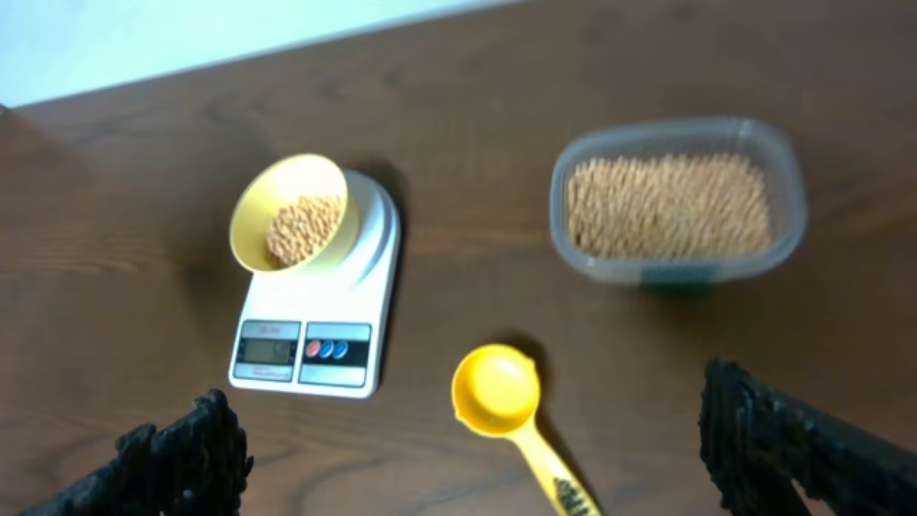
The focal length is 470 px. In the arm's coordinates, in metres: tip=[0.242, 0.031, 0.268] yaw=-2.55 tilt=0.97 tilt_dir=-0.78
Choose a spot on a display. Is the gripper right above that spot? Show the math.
Display: pixel (268, 351)
Going straight down, the gripper lands at: (558, 490)
Offset right in the picture ≈ -0.253 m
Offset up in the picture ≈ 0.115 m
Picture right, in the arm's axes = (cos(yaw), sin(yaw)) = (cos(-2.55), sin(-2.55)) = (-0.830, -0.558)
Picture up, in the arm's axes = (-sin(yaw), cos(yaw)) = (0.558, -0.830)
Move = offset right · picture right + offset up · picture up = -0.253 · (-0.830, -0.558) + 0.115 · (0.558, -0.830) = (0.274, 0.046) m
Target = tip + move = (0.242, 0.031) + (0.274, 0.046) = (0.516, 0.077) m
Length of the move = √(0.274² + 0.046²) = 0.278 m
Lined up (within 0.02 m)? 0.278 ≥ 0.02, so no
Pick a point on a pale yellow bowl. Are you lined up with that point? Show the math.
Pale yellow bowl: pixel (304, 174)
Going straight down, the gripper lands at: (558, 490)
Offset right in the picture ≈ -0.203 m
Offset up in the picture ≈ 0.263 m
Picture right, in the arm's axes = (cos(yaw), sin(yaw)) = (cos(-2.55), sin(-2.55)) = (-0.830, -0.558)
Picture up, in the arm's axes = (-sin(yaw), cos(yaw)) = (0.558, -0.830)
Move = offset right · picture right + offset up · picture up = -0.203 · (-0.830, -0.558) + 0.263 · (0.558, -0.830) = (0.315, -0.105) m
Target = tip + move = (0.242, 0.031) + (0.315, -0.105) = (0.557, -0.074) m
Length of the move = √(0.315² + (-0.105)²) = 0.332 m
Lined up (within 0.02 m)? 0.332 ≥ 0.02, so no
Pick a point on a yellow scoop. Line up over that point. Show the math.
Yellow scoop: pixel (495, 381)
Going straight down, the gripper lands at: (558, 490)
Offset right in the picture ≈ -0.040 m
Offset up in the picture ≈ 0.075 m
Picture right, in the arm's axes = (cos(yaw), sin(yaw)) = (cos(-2.55), sin(-2.55)) = (-0.830, -0.558)
Picture up, in the arm's axes = (-sin(yaw), cos(yaw)) = (0.558, -0.830)
Move = offset right · picture right + offset up · picture up = -0.040 · (-0.830, -0.558) + 0.075 · (0.558, -0.830) = (0.075, -0.040) m
Target = tip + move = (0.242, 0.031) + (0.075, -0.040) = (0.317, -0.009) m
Length of the move = √(0.075² + (-0.040)²) = 0.085 m
Lined up already (within 0.02 m)? 0.085 ≥ 0.02, so no
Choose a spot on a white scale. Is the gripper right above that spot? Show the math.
White scale: pixel (307, 351)
Going straight down, the gripper lands at: (558, 490)
Offset right in the picture ≈ -0.211 m
Offset up in the picture ≈ 0.113 m
Picture right, in the arm's axes = (cos(yaw), sin(yaw)) = (cos(-2.55), sin(-2.55)) = (-0.830, -0.558)
Picture up, in the arm's axes = (-sin(yaw), cos(yaw)) = (0.558, -0.830)
Move = offset right · picture right + offset up · picture up = -0.211 · (-0.830, -0.558) + 0.113 · (0.558, -0.830) = (0.238, 0.024) m
Target = tip + move = (0.242, 0.031) + (0.238, 0.024) = (0.480, 0.055) m
Length of the move = √(0.238² + 0.024²) = 0.239 m
Lined up (within 0.02 m)? 0.239 ≥ 0.02, so no
